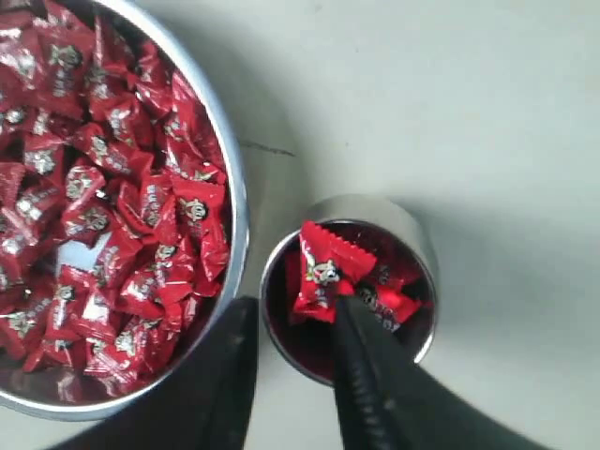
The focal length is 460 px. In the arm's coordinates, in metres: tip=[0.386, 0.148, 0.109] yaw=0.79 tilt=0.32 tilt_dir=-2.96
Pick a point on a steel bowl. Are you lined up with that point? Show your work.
Steel bowl: at (59, 394)
Spot straight below the gripper: (328, 273)
Offset right in the image: about -0.160 m
Offset up in the image: about -0.103 m
Image right, in the arm's axes = (cos(yaw), sin(yaw)) = (cos(0.79), sin(0.79)) = (0.704, 0.710)
Image up, in the arm's axes = (-sin(yaw), cos(yaw)) = (-0.710, 0.704)
Move = offset right * image right + offset up * image up = -0.160 * (0.704, 0.710) + (-0.103) * (-0.710, 0.704) = (-0.040, -0.186) m
Goal = tip + move = (0.386, 0.148) + (-0.040, -0.186) = (0.346, -0.038) m
Length of the move = sqrt((-0.040)^2 + (-0.186)^2) = 0.190 m
Lined up (within 0.02 m)? 0.190 >= 0.02, so no
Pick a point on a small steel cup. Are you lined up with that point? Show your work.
Small steel cup: at (305, 342)
Spot straight below the gripper: (328, 273)
Offset right in the image: about -0.011 m
Offset up in the image: about -0.037 m
Image right, in the arm's axes = (cos(yaw), sin(yaw)) = (cos(0.79), sin(0.79)) = (0.704, 0.710)
Image up, in the arm's axes = (-sin(yaw), cos(yaw)) = (-0.710, 0.704)
Move = offset right * image right + offset up * image up = -0.011 * (0.704, 0.710) + (-0.037) * (-0.710, 0.704) = (0.019, -0.034) m
Goal = tip + move = (0.386, 0.148) + (0.019, -0.034) = (0.405, 0.114) m
Length of the move = sqrt(0.019^2 + (-0.034)^2) = 0.039 m
Lined up (within 0.02 m)? 0.039 >= 0.02, so no
